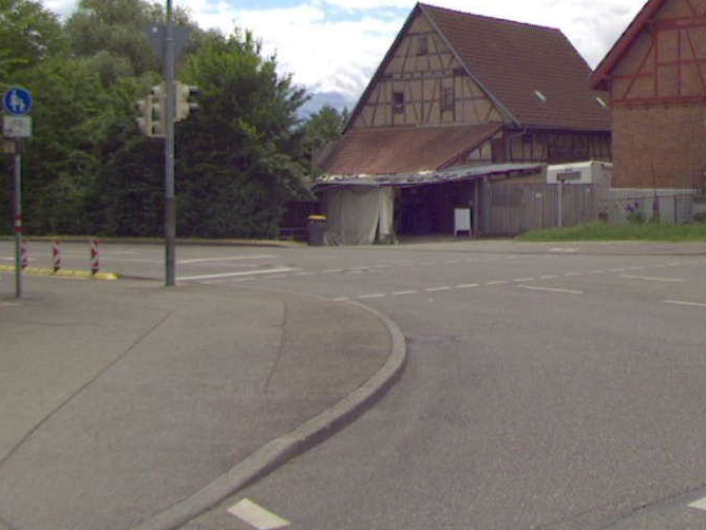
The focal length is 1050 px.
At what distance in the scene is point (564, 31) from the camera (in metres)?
61.5

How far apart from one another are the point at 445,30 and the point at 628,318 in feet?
137

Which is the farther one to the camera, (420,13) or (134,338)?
(420,13)

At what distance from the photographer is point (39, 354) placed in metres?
9.52

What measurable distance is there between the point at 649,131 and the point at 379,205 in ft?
34.0

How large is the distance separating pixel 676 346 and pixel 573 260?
12.4 meters

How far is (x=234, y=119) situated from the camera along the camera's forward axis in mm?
37210

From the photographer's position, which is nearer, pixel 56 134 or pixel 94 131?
pixel 94 131

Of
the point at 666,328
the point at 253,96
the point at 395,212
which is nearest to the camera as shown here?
the point at 666,328

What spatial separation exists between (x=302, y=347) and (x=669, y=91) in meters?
29.5

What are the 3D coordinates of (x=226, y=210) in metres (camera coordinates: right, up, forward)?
(-4.56, 1.96, 38.58)

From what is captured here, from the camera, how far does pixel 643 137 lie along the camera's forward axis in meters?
36.5

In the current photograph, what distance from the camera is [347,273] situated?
19099mm

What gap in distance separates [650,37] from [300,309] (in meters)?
27.4

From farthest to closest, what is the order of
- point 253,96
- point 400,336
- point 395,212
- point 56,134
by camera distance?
point 56,134, point 395,212, point 253,96, point 400,336

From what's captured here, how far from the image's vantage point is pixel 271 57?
3960 cm

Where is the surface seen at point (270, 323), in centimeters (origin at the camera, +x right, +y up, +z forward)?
(-84, -58, 1119)

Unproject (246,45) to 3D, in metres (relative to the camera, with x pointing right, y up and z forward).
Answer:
(-3.88, 7.81, 38.62)

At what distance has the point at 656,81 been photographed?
118 ft

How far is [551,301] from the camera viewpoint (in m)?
13.6

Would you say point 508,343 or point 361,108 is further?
point 361,108

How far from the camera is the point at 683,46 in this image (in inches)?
1384

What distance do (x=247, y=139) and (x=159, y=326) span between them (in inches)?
1036
